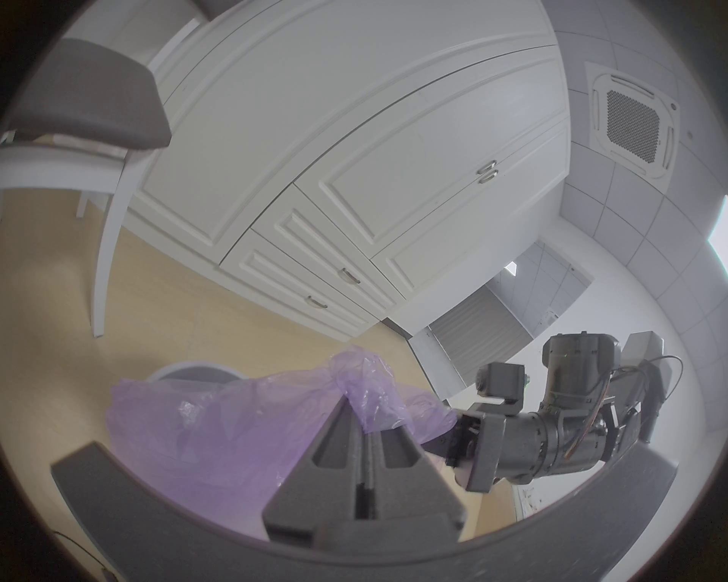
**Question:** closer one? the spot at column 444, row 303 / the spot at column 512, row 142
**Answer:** spot at column 512, row 142

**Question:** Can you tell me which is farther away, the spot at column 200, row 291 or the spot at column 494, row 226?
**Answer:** spot at column 494, row 226

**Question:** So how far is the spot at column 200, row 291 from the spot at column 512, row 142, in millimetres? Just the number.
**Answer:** 1283

